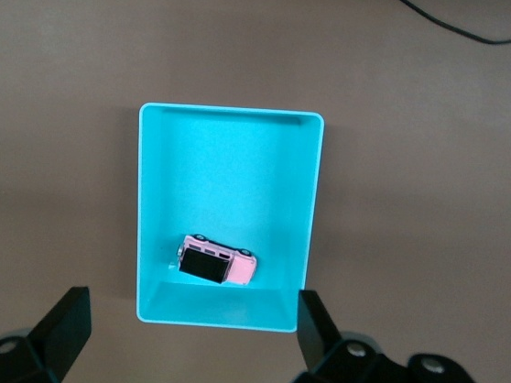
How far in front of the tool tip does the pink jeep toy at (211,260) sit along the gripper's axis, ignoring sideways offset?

37.3 cm

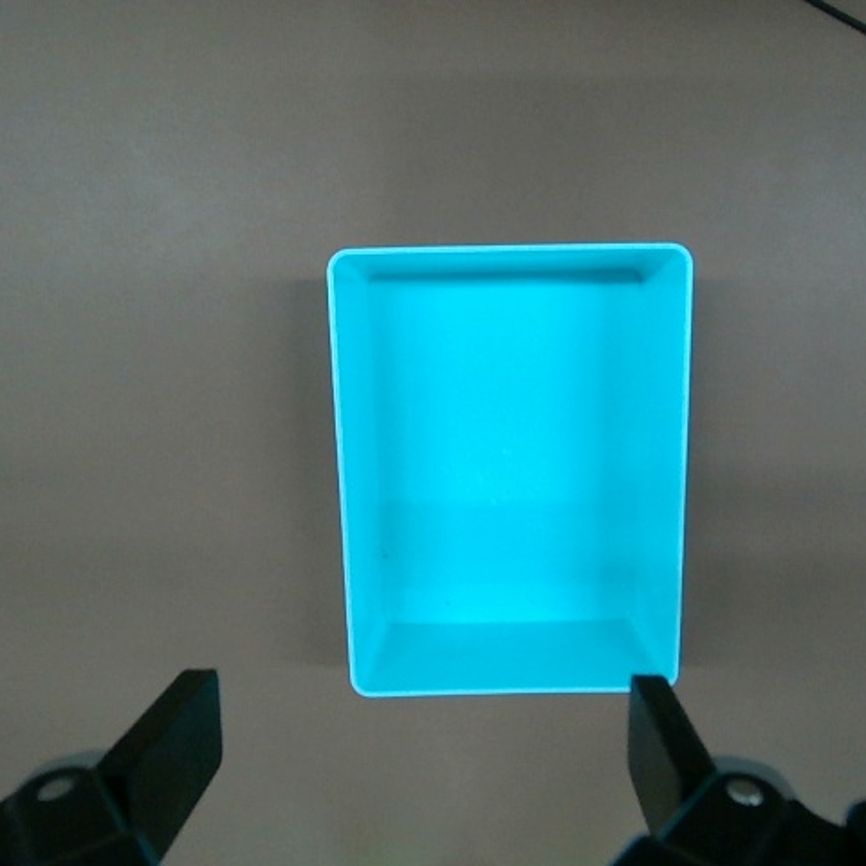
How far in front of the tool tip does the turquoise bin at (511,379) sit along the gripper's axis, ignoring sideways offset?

40.9 cm

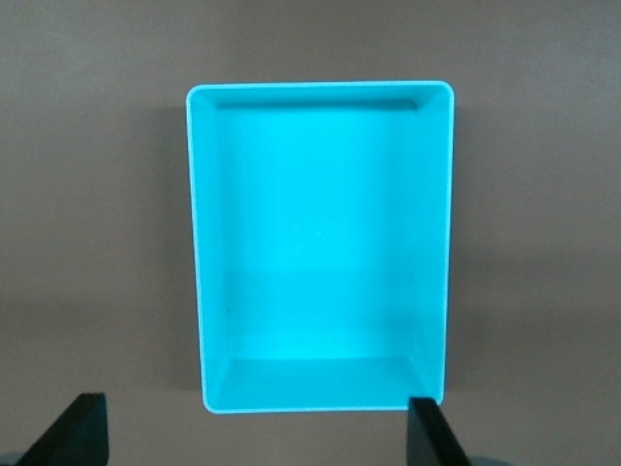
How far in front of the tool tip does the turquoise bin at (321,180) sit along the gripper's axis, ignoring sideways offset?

40.9 cm

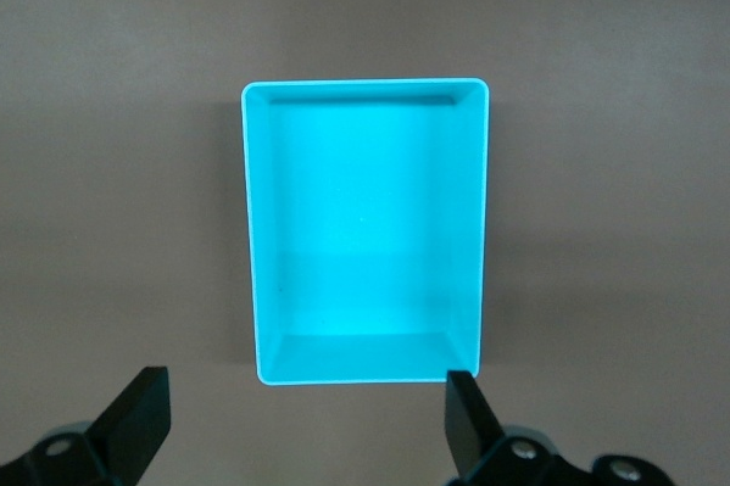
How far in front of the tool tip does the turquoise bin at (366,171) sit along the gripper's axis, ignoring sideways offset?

40.7 cm

